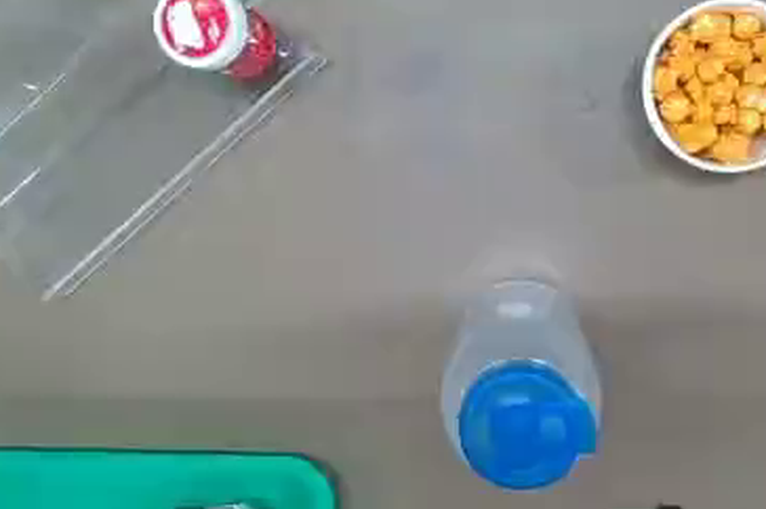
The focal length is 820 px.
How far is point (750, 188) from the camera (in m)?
0.62
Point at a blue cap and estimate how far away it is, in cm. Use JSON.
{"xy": [527, 425], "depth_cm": 39.5}
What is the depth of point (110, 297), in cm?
65.1
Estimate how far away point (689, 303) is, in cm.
63.5
